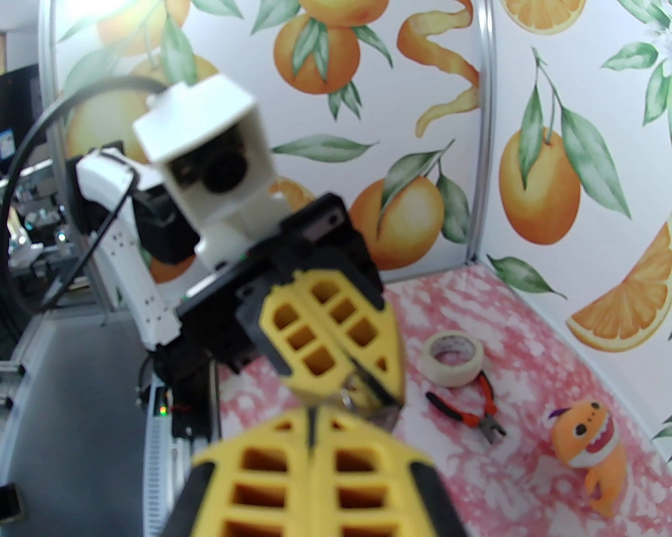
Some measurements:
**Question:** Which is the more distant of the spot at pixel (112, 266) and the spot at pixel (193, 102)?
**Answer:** spot at pixel (112, 266)

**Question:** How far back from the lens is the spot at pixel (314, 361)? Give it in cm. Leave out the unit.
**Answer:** 12.7

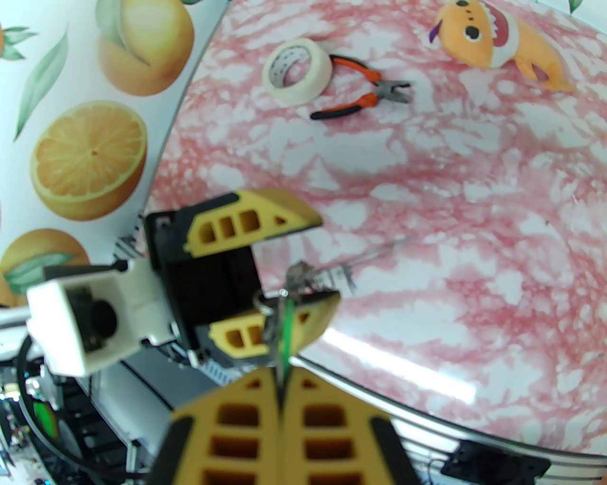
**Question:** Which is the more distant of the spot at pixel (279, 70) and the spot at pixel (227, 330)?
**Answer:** spot at pixel (279, 70)

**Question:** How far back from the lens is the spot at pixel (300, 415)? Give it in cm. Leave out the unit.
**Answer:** 6.2

